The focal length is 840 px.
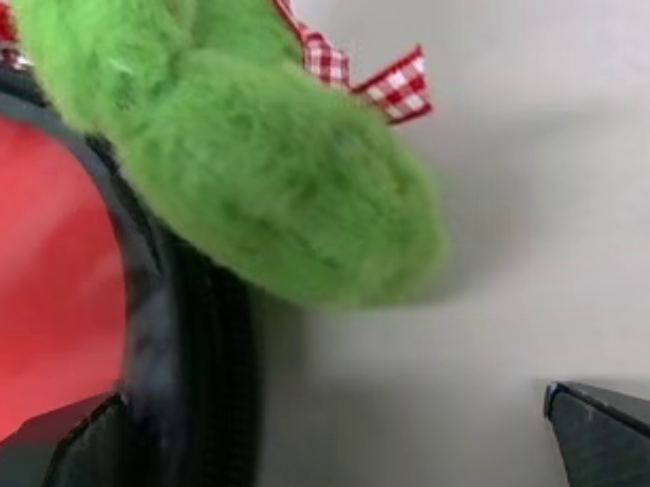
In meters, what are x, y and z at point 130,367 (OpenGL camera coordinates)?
(-0.024, -0.015, -0.101)

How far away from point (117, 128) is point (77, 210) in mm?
35

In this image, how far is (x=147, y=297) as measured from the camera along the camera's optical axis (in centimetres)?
10.4

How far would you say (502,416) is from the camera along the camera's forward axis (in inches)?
4.18

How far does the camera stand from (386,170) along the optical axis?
0.294 ft

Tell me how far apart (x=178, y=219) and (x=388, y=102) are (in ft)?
0.141

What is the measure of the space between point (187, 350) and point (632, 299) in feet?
0.190

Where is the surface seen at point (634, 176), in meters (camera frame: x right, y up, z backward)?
(0.043, 0.009, -0.120)

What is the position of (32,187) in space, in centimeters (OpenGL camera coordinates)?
(-4.4, 0.9, -12.3)

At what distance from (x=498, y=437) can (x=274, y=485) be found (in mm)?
30

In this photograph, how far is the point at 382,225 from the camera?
9.0 centimetres

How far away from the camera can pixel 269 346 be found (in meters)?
0.118

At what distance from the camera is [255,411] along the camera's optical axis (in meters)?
0.108

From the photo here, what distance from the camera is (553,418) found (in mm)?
100

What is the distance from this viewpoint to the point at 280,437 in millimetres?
110

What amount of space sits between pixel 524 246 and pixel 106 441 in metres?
0.064

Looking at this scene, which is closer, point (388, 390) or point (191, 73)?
point (191, 73)

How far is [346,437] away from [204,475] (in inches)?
0.85

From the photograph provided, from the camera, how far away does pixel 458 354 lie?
0.367 feet
